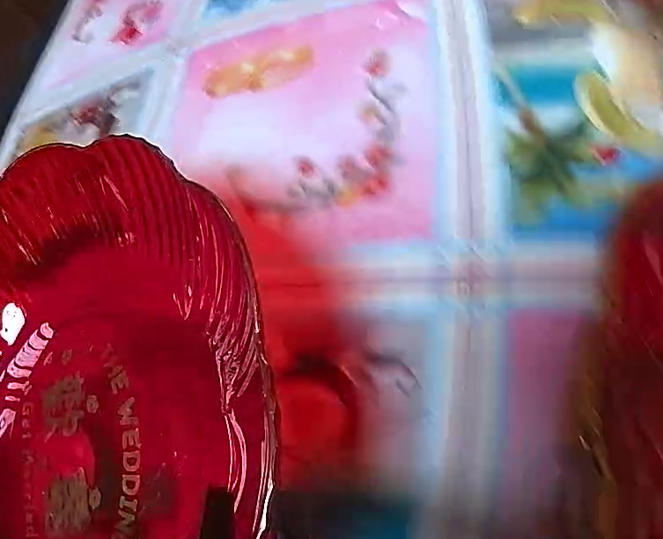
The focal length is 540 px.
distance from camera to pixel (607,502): 0.093 metres
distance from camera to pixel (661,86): 0.155 metres
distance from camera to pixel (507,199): 0.159 metres
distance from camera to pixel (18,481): 0.170 metres
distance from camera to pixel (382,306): 0.160 metres
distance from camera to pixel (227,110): 0.226 metres
